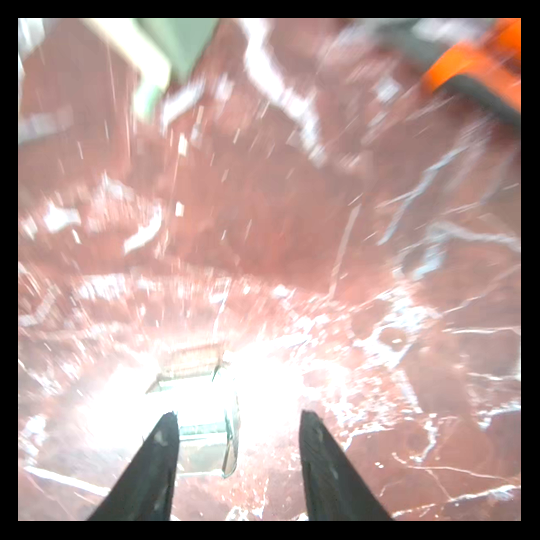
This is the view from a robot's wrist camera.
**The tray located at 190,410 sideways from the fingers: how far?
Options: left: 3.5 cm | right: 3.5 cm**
left: 3.5 cm

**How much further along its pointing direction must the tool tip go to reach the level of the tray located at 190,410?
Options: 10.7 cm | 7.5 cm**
7.5 cm

